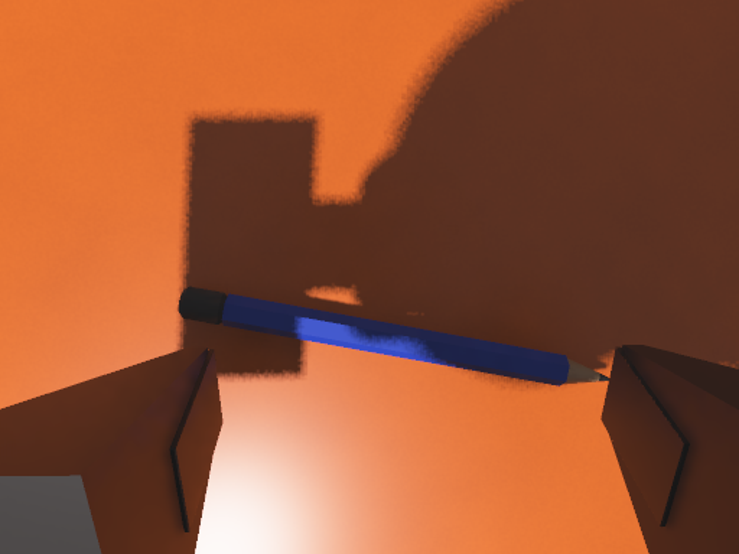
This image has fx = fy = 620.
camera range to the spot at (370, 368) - 138 millimeters.
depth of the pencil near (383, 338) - 131 millimeters.
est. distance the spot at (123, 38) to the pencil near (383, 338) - 85 millimeters.
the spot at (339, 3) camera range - 132 millimeters.
